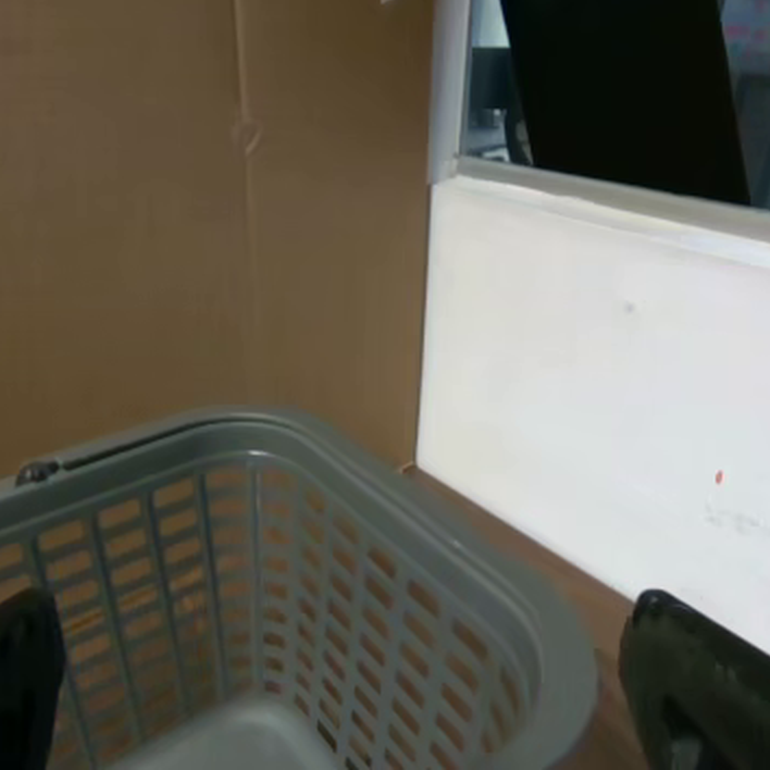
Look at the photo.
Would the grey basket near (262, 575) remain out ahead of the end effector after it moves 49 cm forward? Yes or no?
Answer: No.
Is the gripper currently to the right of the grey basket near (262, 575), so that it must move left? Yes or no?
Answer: Yes.
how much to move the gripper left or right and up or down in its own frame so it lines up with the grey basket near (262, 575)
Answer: Left 5.3 cm; down 27.0 cm.
